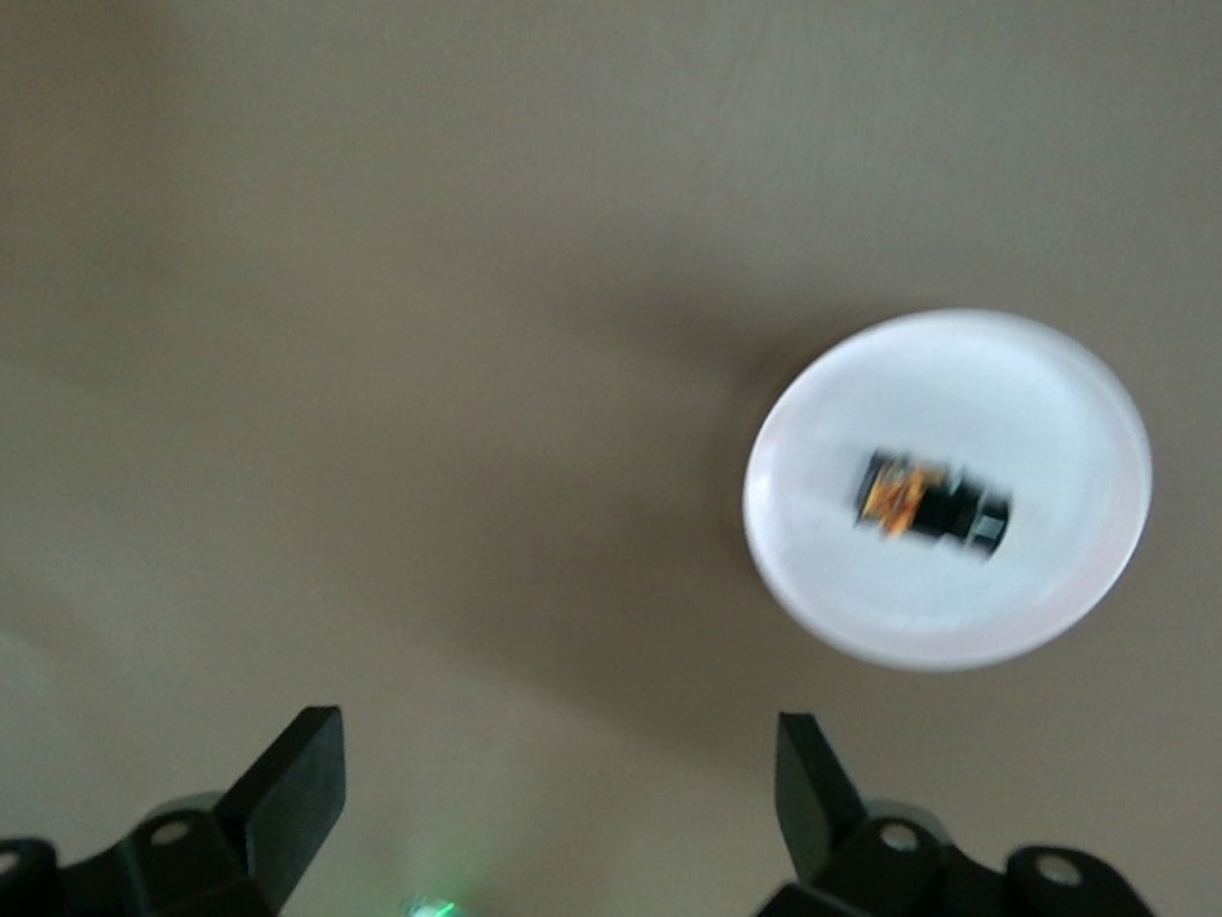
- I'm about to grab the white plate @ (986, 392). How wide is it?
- Probably around 18.5 centimeters.
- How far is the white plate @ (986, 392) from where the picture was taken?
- It's about 34.9 centimeters away.
